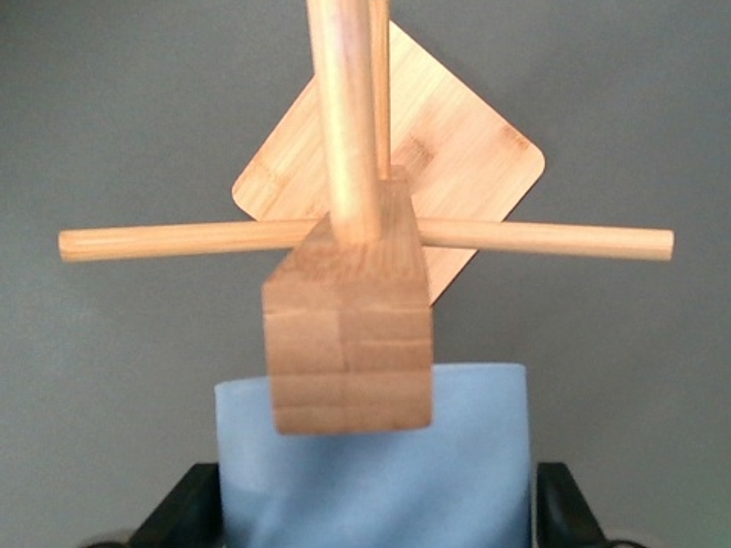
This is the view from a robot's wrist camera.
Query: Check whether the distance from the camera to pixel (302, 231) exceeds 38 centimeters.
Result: No
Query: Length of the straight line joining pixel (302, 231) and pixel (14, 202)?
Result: Roughly 33.1 centimeters
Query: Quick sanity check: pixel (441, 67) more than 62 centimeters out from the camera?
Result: No
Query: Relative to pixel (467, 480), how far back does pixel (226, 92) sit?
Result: Roughly 29.1 centimeters
